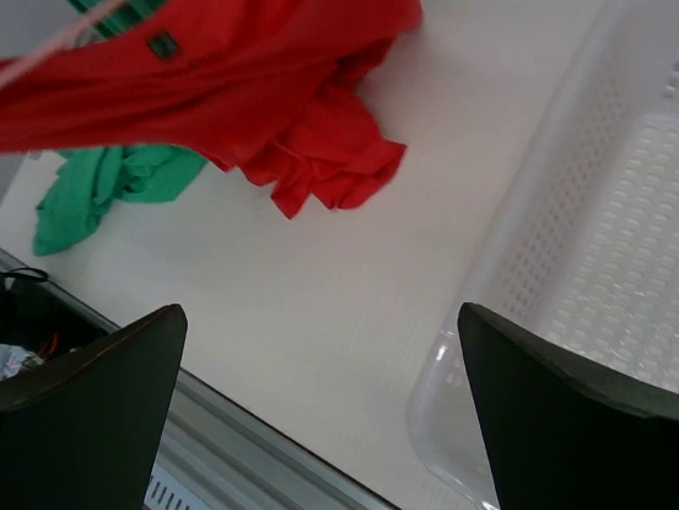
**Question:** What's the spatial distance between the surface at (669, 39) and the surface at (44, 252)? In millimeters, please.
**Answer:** Straight line: 705 millimeters.

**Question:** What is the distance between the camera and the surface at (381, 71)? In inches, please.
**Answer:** Approximately 20.0 inches.

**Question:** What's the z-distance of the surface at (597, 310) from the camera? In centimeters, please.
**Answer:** That's 36.0 centimeters.

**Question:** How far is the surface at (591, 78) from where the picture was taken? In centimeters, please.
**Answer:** Roughly 31.5 centimeters from the viewpoint.

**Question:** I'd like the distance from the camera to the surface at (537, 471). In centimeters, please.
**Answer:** About 9.8 centimeters from the camera.

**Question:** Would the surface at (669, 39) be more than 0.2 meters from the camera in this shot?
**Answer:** yes

